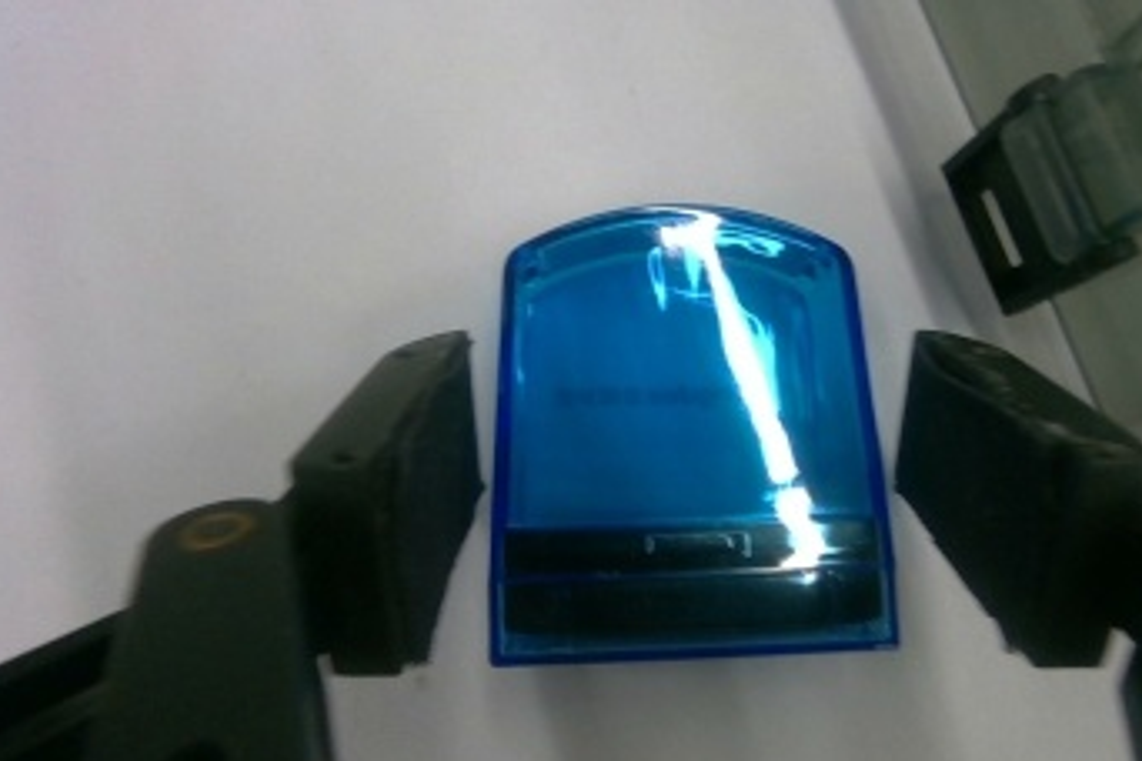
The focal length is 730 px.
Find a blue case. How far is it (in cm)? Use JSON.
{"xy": [689, 442], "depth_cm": 9.3}
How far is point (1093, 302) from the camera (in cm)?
10.6
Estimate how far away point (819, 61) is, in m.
0.12
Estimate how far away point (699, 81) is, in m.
0.12
